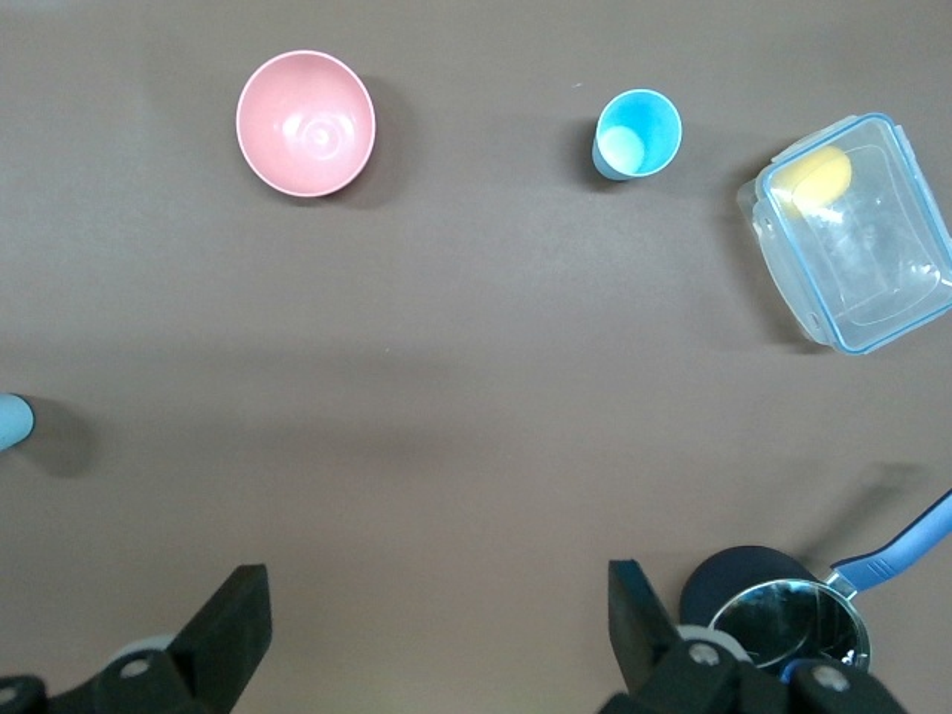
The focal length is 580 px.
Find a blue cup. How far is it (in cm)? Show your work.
Pixel: (640, 125)
Edge pixels: (595, 135), (682, 135)
Apparent span = 682 - 595 = 87 px
Physical span ~ 8.5 cm
Depth = focal length * physical span / apparent span = 580 * 8.5 / 87 = 56.7 cm
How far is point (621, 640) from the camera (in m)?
0.136
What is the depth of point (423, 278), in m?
0.609
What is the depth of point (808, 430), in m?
0.626
